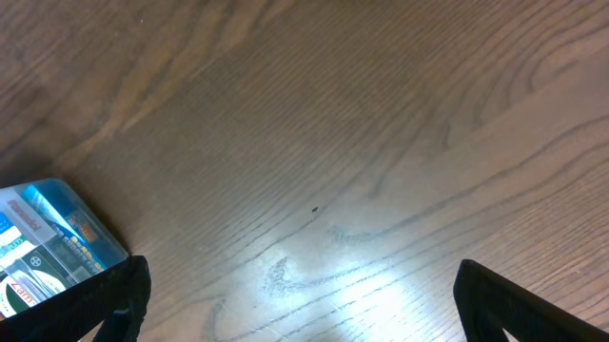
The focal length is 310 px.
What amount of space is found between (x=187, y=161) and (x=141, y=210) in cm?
6.6

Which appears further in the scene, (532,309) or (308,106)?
(308,106)

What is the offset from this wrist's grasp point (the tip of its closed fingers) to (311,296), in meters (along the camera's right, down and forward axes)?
(0.010, 0.090, 0.208)

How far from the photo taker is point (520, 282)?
0.299 meters

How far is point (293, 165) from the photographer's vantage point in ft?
0.914

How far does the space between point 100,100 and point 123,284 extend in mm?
244

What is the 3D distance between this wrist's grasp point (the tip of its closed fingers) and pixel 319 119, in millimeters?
194

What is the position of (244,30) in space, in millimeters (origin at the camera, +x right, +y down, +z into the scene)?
(-48, -116, 257)

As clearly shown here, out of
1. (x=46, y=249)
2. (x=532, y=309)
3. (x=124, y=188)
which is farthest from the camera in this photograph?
(x=124, y=188)

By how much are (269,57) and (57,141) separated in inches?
8.05

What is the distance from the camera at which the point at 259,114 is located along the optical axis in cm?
27.0

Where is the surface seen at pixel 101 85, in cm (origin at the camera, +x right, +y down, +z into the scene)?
(-17.4, -7.3, 26.5)

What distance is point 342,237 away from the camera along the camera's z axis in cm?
29.1

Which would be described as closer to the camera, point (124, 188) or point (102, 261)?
point (102, 261)

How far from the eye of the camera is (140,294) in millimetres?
90

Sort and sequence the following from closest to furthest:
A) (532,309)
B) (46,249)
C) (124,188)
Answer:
(532,309), (46,249), (124,188)

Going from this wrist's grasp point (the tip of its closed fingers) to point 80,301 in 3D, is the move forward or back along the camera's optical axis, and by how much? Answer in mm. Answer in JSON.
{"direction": "back", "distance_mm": 28}

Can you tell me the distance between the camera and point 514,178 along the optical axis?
0.280 m

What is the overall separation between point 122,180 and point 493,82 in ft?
1.120

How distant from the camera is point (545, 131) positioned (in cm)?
27.3

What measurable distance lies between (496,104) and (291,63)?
0.182 meters

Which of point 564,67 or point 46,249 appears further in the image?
point 564,67

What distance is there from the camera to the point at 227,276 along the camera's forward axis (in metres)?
0.299

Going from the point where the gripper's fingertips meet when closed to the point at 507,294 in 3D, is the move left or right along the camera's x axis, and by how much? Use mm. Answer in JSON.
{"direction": "right", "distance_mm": 49}

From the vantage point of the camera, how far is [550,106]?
0.881ft

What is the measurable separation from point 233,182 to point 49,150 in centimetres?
16.9

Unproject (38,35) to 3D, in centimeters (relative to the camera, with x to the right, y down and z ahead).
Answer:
(-22.1, -11.3, 25.8)
